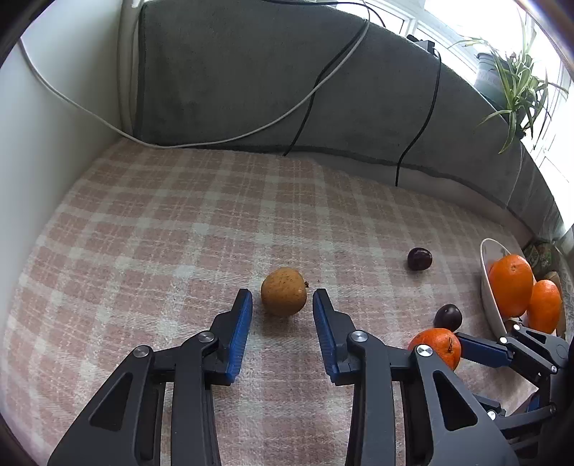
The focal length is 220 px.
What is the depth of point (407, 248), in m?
0.193
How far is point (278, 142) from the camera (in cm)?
25.2
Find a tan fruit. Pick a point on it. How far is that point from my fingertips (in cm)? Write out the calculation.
Where the fingertips would meet: at (282, 295), depth: about 13.1 cm
Tan fruit: at (283, 291), depth: about 11.5 cm
Forward = object depth - fingertip depth = 11.5 - 13.1 = -1.6 cm
Right of the fingertips: about 0.1 cm
Down from the fingertips: about -0.6 cm
Straight-line distance = sqrt(forward^2 + right^2 + down^2) = sqrt((-1.6)^2 + 0.1^2 + (-0.6)^2) = 1.7 cm
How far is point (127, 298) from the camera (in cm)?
10.8
